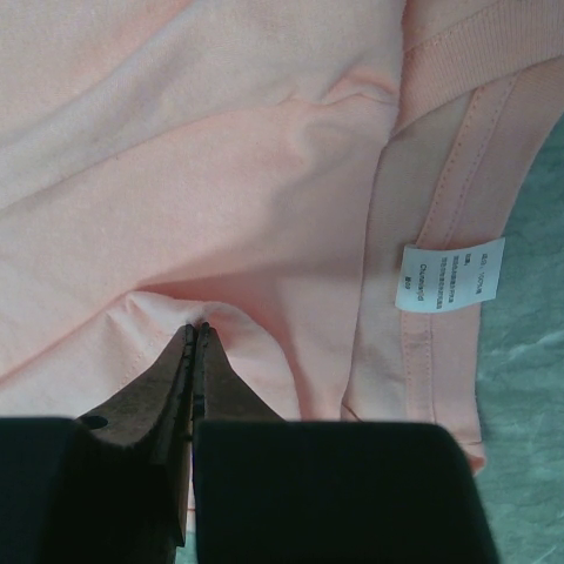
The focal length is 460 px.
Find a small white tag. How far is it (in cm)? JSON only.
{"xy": [441, 281], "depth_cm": 16.4}
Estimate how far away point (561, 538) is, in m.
0.217
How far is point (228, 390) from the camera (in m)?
0.092
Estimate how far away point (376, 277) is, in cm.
17.5
